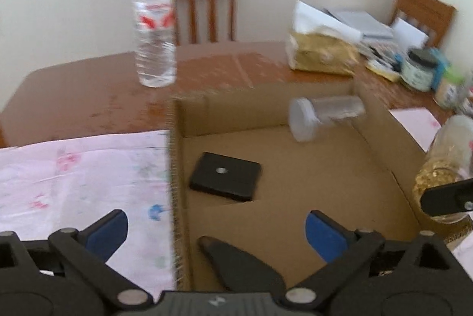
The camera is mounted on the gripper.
Query: Cropping away the half of the image without the part of the cardboard box at (357, 174), which half would be kept, left or right? Return JSON.
Result: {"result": "right"}
Query: Should a planner that only sees the left half of the picture be able to grasp the cardboard box at (357, 174)? Return JSON.
Result: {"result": "no"}
